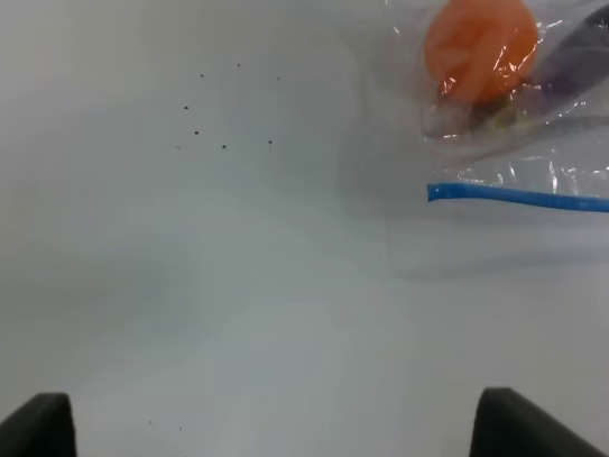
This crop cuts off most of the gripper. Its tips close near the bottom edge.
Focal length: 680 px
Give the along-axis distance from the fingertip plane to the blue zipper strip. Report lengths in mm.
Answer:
361
